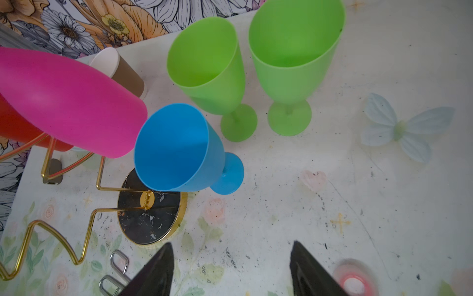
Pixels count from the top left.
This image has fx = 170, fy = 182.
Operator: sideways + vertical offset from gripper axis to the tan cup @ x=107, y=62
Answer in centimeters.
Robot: Go 26.5 centimeters left and 9.7 centimeters up.
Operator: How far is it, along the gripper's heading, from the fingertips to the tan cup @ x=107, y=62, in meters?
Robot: 0.348 meters.
